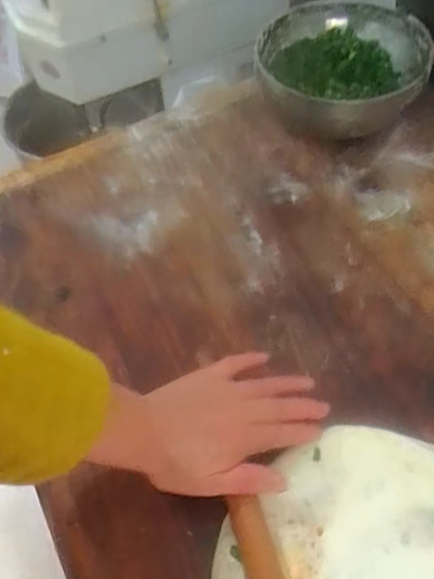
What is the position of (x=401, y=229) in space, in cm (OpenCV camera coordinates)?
(20.5, -6.6, 61.2)

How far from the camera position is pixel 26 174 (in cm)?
72.9

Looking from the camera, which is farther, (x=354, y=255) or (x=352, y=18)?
(x=352, y=18)

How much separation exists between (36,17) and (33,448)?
1170mm

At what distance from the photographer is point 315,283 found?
1.891ft

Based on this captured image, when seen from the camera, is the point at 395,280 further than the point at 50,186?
No

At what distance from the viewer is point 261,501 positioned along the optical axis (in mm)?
421

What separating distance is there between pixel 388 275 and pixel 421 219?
0.303 feet

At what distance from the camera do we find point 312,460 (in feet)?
1.446

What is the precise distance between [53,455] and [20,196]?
45.7 centimetres

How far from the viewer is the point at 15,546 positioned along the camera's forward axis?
1.211 metres

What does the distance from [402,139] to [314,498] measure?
1.545 ft

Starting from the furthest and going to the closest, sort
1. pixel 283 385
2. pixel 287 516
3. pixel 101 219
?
pixel 101 219
pixel 283 385
pixel 287 516

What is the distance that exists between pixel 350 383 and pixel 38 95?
4.332 feet

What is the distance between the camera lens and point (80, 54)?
1.154 m

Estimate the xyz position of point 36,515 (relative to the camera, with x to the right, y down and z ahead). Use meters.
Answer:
(-0.440, 0.549, 1.240)

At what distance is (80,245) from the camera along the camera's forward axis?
0.646 metres

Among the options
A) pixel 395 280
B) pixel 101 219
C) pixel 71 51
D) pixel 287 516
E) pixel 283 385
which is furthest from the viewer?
pixel 71 51

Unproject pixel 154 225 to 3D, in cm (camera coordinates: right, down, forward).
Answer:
(-7.6, -7.7, 65.7)

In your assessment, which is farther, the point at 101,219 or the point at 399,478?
the point at 101,219

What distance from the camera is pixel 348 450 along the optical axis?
444 mm

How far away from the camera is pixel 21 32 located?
1236mm

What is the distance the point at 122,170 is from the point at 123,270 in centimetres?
16.6
